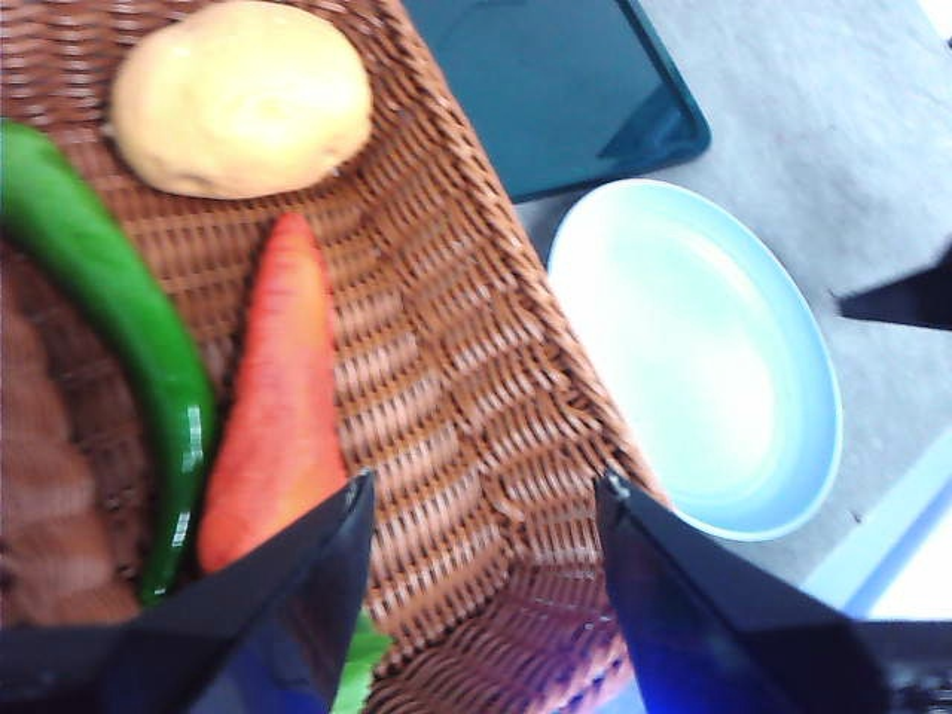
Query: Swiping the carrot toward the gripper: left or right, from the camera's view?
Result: right
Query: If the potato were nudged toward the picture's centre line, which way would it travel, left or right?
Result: right
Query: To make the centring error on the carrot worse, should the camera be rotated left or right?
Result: right
